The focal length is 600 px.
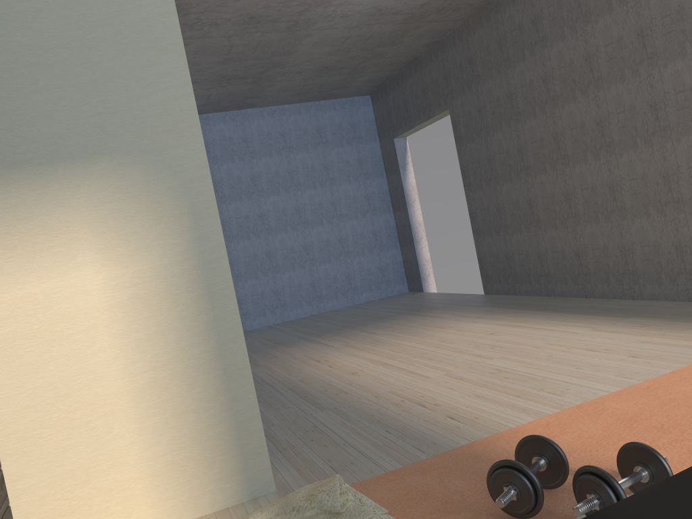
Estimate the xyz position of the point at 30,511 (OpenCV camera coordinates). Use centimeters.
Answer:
(-107, 85, 203)

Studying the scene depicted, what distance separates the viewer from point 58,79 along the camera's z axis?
211cm

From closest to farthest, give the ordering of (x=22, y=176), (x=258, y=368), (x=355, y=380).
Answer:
(x=22, y=176) < (x=355, y=380) < (x=258, y=368)

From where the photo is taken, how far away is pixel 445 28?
601 cm

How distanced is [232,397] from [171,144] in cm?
98

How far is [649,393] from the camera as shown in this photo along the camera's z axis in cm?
256

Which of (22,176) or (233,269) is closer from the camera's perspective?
(22,176)

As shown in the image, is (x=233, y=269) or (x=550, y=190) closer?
(x=550, y=190)

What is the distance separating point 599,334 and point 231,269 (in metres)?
4.84

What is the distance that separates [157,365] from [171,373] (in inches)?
2.4

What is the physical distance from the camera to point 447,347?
4.26 metres

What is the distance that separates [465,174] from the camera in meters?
6.45

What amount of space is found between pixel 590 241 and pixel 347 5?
278 centimetres

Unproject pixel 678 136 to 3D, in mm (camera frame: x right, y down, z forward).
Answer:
(2218, -819, 4002)

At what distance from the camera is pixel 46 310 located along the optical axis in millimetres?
2070

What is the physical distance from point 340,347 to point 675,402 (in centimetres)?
305

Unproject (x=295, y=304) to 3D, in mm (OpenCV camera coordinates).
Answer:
(-655, 585, 7795)

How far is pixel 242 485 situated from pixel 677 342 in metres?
2.42

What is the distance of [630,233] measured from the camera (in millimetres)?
4539

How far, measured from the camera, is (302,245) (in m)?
7.85

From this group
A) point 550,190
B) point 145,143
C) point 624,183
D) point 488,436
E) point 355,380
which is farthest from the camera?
point 550,190

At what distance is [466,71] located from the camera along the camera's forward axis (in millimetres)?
6069

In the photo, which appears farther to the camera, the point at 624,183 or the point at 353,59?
the point at 353,59
